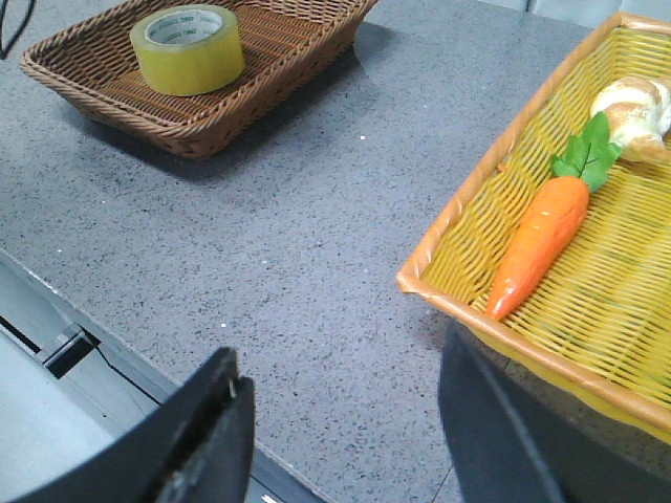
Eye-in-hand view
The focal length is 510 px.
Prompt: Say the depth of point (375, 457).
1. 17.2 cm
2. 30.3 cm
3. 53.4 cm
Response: 2.

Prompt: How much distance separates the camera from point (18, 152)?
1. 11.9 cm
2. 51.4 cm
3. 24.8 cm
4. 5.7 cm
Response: 2.

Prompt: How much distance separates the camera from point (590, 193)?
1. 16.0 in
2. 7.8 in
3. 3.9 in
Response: 1.

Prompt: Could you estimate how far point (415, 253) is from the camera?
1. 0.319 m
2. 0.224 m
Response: 1.

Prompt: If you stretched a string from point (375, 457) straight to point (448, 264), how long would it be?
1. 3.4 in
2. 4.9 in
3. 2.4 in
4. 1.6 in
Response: 2.

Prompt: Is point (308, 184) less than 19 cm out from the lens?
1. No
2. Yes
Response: 1.

